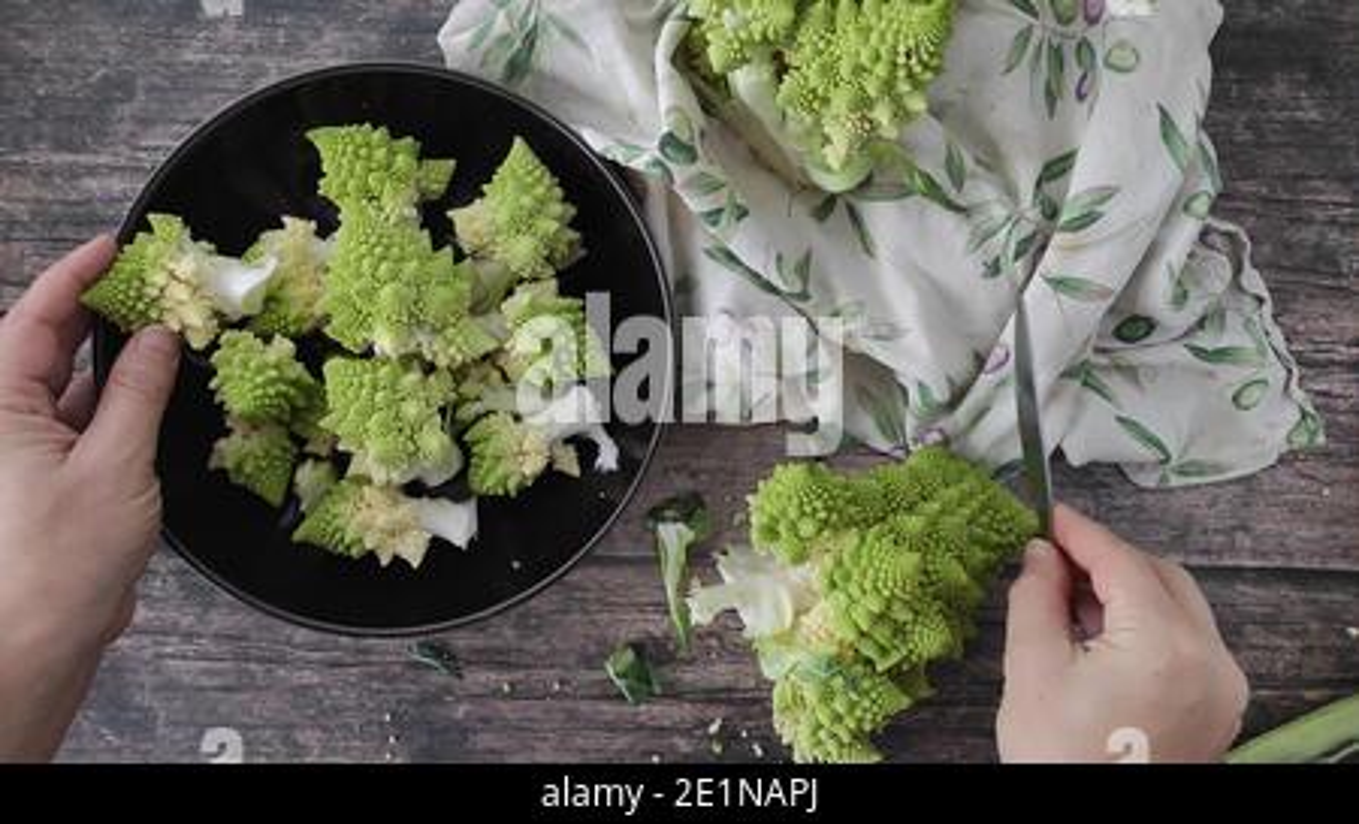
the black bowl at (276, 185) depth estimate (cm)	103.8
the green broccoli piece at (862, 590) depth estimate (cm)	96.0
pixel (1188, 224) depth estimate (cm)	104.7
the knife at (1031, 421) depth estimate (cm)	103.2
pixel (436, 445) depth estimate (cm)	99.3
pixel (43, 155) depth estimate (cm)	108.8
